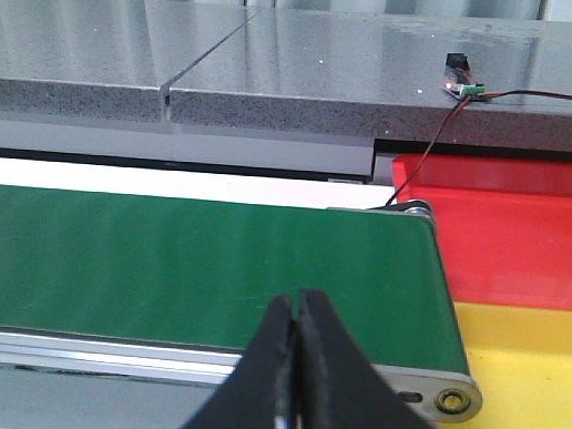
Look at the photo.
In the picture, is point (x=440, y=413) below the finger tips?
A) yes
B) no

A

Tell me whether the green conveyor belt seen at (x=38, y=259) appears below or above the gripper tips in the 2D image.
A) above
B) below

A

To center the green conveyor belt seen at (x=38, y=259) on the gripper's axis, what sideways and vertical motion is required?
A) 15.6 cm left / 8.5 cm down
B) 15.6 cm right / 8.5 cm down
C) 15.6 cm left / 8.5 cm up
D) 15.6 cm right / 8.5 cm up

A

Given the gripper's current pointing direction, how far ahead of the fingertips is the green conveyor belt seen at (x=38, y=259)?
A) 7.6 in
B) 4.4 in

A

